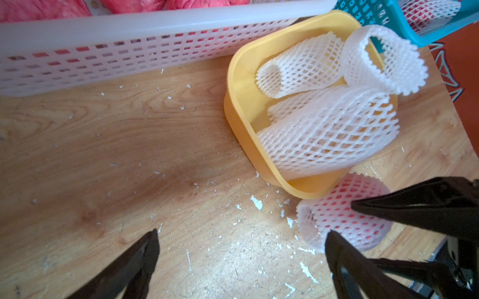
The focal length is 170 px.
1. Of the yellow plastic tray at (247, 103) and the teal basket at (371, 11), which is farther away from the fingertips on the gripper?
The teal basket.
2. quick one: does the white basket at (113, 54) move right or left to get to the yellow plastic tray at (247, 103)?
Right.
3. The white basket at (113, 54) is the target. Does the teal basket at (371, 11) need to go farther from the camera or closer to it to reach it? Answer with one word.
Closer.
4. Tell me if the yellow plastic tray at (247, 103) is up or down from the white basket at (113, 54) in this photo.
Down.
